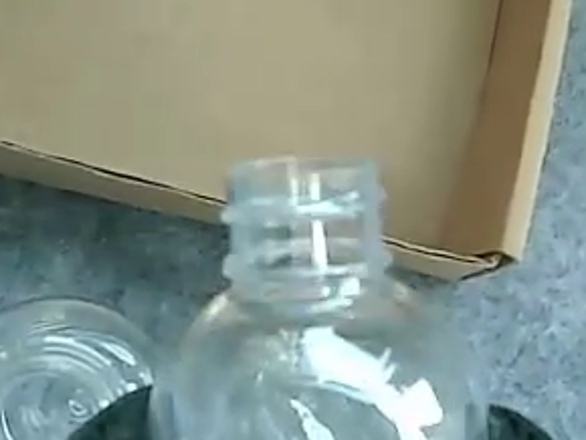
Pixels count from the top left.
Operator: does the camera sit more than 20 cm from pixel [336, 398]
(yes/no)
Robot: No.
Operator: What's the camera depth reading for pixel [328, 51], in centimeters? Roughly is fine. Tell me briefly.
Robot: Close to 26 cm.
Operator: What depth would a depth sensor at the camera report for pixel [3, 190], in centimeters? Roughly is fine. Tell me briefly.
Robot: Somewhere near 24 cm.
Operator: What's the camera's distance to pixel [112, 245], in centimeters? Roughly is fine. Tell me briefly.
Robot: It's about 24 cm away.
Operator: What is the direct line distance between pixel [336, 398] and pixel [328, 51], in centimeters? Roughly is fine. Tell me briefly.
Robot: Just about 16 cm.
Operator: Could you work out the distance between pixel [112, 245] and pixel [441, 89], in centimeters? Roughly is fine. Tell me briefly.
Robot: It comes to 10 cm.
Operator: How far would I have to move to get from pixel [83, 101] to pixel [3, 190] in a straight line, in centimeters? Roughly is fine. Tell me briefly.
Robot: Looks like 3 cm.
